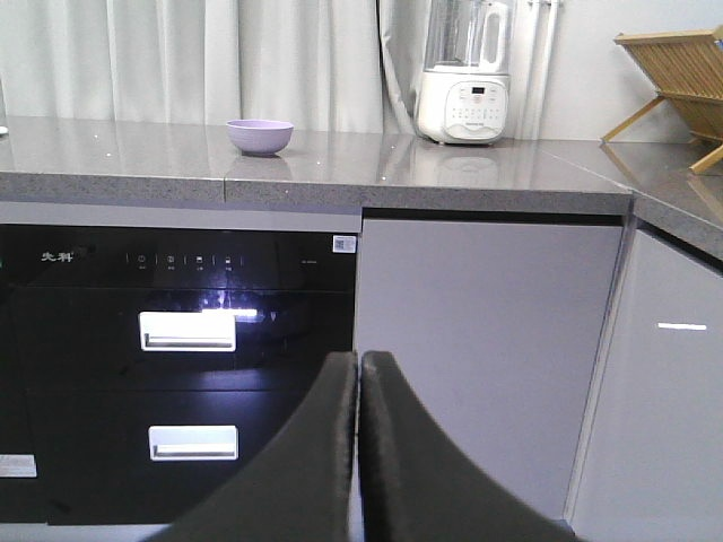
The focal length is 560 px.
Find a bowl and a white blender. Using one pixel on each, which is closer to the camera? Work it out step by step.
Bowl: pixel (257, 136), depth: about 105.6 cm
White blender: pixel (465, 76), depth: about 128.8 cm
Compare the depths: 105.6 < 128.8
Answer: bowl
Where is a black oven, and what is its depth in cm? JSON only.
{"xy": [162, 350], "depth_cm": 100.9}
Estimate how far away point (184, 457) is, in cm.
109.1
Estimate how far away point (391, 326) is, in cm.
101.9
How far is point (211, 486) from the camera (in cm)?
111.8
